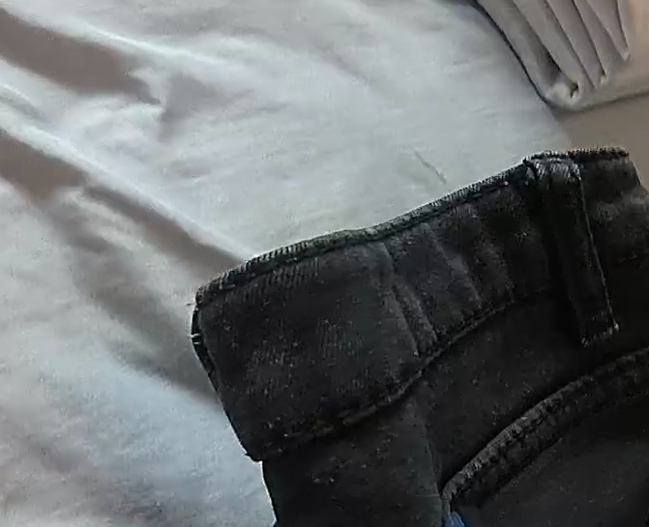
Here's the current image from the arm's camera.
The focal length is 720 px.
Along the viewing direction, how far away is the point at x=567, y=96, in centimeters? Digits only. 30.2
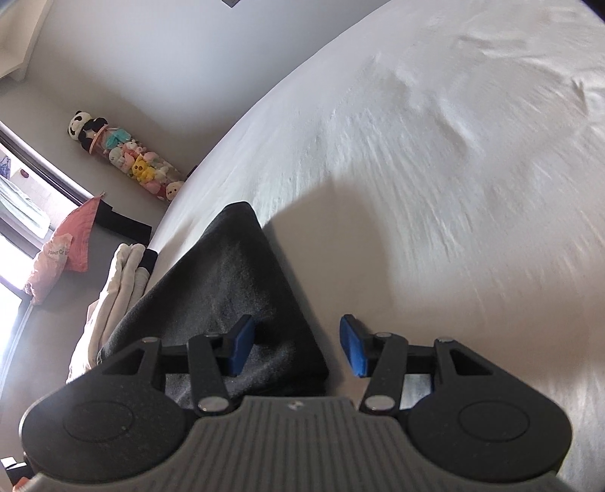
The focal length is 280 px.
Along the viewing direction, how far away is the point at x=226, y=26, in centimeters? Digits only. 125.9
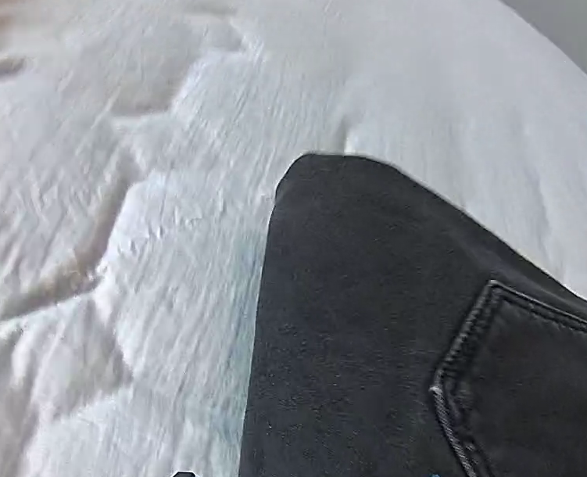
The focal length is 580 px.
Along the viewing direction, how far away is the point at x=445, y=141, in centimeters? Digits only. 46.8
